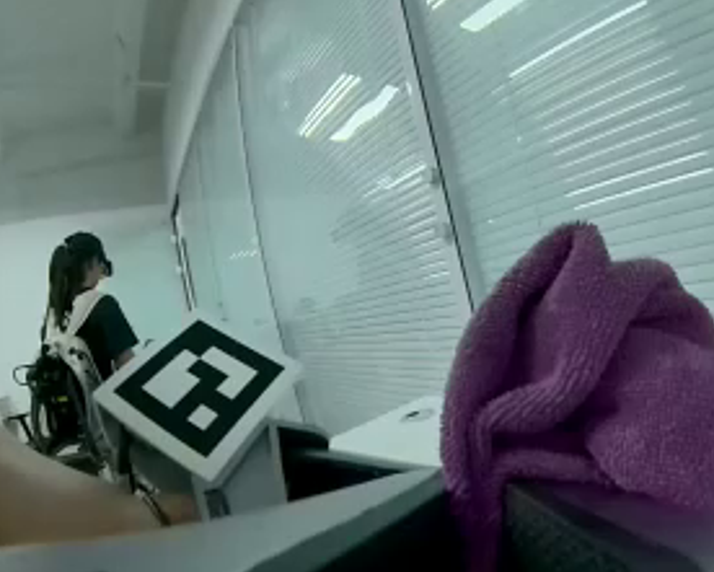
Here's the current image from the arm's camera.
camera-to-point <611, 198> distance ... 445 mm
point <345, 53> distance from viewpoint ... 930 mm
range offset point <466, 172> behind point <666, 117> ... 313 mm
point <265, 265> distance to camera ... 1676 mm
range offset point <112, 205> behind point <337, 117> ... 3092 mm
spatial distance point <345, 53> to point <265, 265> ... 961 mm
